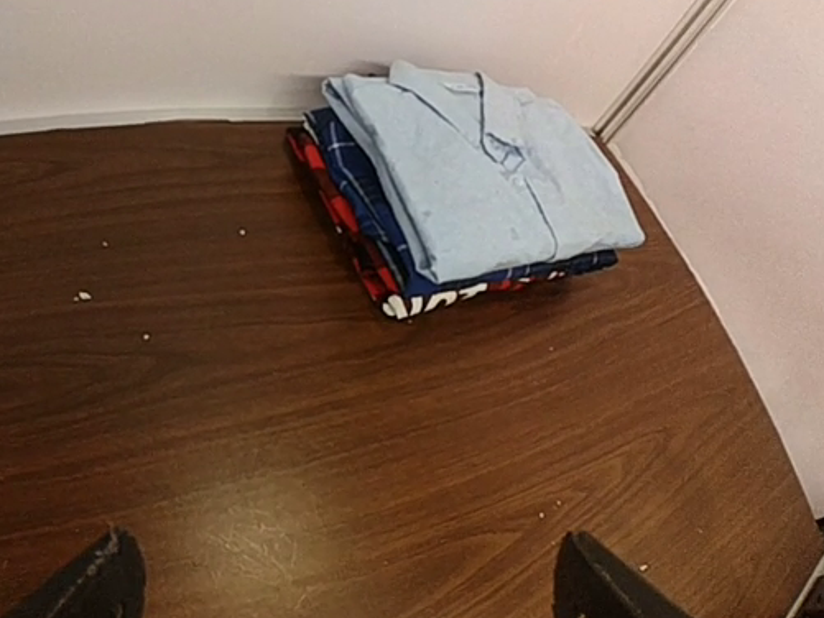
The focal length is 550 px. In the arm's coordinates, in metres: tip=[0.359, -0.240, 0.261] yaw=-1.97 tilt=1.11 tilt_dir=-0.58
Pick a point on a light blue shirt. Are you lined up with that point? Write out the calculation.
Light blue shirt: pixel (495, 181)
Spot straight below the gripper: (206, 614)
Gap right in the image ≈ 0.179 m
Gap up in the image ≈ 0.316 m
Image right, in the arm's axes = (cos(yaw), sin(yaw)) = (cos(-1.97), sin(-1.97)) = (-0.389, -0.921)
Image up, in the arm's axes = (-sin(yaw), cos(yaw)) = (0.921, -0.389)
Move = gap right × image right + gap up × image up = 0.179 × (-0.389, -0.921) + 0.316 × (0.921, -0.389) = (0.221, -0.288) m
Target = tip + move = (0.359, -0.240) + (0.221, -0.288) = (0.580, -0.528) m
Length of the move = √(0.221² + (-0.288)²) = 0.363 m
Lined up (within 0.02 m)? 0.363 ≥ 0.02, so no
